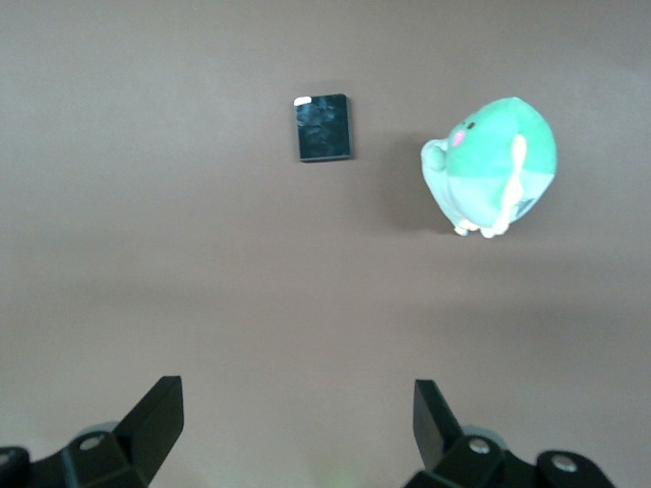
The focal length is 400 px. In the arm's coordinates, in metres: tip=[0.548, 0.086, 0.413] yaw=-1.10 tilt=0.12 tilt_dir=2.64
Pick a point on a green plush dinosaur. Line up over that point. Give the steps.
Green plush dinosaur: pixel (486, 173)
Going straight down, the gripper lands at: (346, 233)
Gap right in the picture: about 0.141 m
Gap up in the picture: about 0.086 m
Picture right, in the arm's axes = (cos(yaw), sin(yaw)) = (cos(-1.10), sin(-1.10)) = (0.454, -0.891)
Picture up, in the arm's axes = (-sin(yaw), cos(yaw)) = (0.891, 0.454)
Move = gap right * picture right + gap up * picture up = 0.141 * (0.454, -0.891) + 0.086 * (0.891, 0.454) = (0.141, -0.087) m
Goal = tip + move = (0.548, 0.086) + (0.141, -0.087) = (0.689, -0.001) m
Length of the move = sqrt(0.141^2 + (-0.087)^2) = 0.166 m
Lined up already (within 0.02 m)? 0.166 >= 0.02, so no
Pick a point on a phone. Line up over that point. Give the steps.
Phone: pixel (323, 114)
Going straight down, the gripper lands at: (346, 233)
Gap right in the picture: about -0.030 m
Gap up in the picture: about 0.167 m
Picture right, in the arm's axes = (cos(yaw), sin(yaw)) = (cos(-1.10), sin(-1.10)) = (0.454, -0.891)
Picture up, in the arm's axes = (-sin(yaw), cos(yaw)) = (0.891, 0.454)
Move = gap right * picture right + gap up * picture up = -0.030 * (0.454, -0.891) + 0.167 * (0.891, 0.454) = (0.135, 0.103) m
Goal = tip + move = (0.548, 0.086) + (0.135, 0.103) = (0.683, 0.189) m
Length of the move = sqrt(0.135^2 + 0.103^2) = 0.170 m
Lined up already (within 0.02 m)? 0.170 >= 0.02, so no
